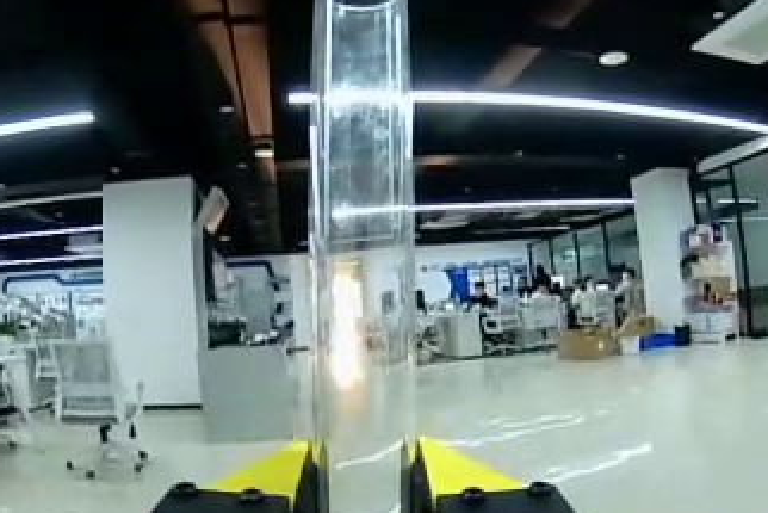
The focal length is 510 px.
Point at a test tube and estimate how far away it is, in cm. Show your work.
Position in the image: (363, 113)
Edge pixels: (316, 371), (413, 371)
Span in the image = 413 - 316 = 97 px
Real span ≈ 1.9 cm
Distance from the camera = focal length × real span / span in the image = 510 × 1.9 / 97 = 10.0 cm
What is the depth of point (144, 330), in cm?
456.9
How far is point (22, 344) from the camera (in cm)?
384.0
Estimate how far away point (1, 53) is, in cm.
254.9
